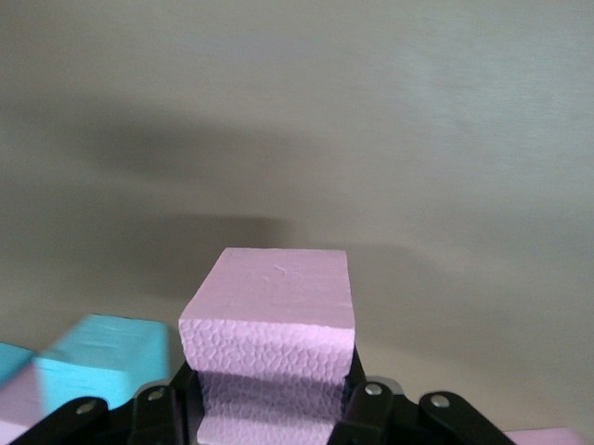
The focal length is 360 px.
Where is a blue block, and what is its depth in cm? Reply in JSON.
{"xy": [108, 356], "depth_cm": 23.5}
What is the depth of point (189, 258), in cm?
26.2
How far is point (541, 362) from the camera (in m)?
0.266
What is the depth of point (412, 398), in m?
0.285
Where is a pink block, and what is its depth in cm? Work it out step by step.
Position in the image: (266, 324)
Edge pixels: (184, 346), (353, 346)
Size in pixels = 353 - 184 = 169 px
True size ≈ 5.6 cm
Distance from the camera = focal length × true size / size in pixels = 360 × 5.6 / 169 = 11.9 cm
